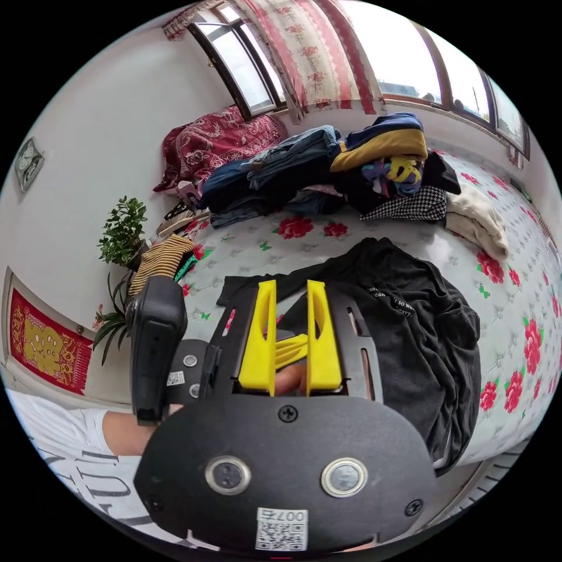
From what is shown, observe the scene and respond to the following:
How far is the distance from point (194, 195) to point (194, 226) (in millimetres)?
285

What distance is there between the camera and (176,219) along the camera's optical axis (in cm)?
87.8

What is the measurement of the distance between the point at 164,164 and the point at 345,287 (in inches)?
60.18

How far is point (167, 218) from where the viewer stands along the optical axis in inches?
38.23

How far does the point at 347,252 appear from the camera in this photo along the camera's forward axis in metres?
0.413

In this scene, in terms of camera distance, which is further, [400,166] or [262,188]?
[262,188]

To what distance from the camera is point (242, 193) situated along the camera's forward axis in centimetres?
61.2

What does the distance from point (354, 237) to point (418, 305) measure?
26.2 centimetres

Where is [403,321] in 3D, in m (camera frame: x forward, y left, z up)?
(0.274, -0.253, -0.075)

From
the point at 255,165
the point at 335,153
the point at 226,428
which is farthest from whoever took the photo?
the point at 255,165

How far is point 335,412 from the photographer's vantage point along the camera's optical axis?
0.143ft

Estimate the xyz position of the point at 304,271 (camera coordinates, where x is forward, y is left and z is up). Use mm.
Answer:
(412, -62, 33)

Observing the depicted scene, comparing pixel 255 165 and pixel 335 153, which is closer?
pixel 335 153

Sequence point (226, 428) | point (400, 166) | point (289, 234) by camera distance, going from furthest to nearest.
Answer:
1. point (289, 234)
2. point (400, 166)
3. point (226, 428)

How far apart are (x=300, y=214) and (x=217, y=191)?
1.217 ft

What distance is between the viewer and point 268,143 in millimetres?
1092

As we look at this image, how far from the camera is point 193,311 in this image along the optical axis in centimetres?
50.5

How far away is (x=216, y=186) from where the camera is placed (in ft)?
1.974

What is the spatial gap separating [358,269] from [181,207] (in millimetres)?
1158

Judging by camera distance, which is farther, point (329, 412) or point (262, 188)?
point (262, 188)

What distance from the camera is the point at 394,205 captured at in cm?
35.8

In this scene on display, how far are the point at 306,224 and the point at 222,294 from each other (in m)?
0.366

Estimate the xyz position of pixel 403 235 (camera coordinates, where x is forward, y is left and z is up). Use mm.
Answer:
(393, -369, 148)
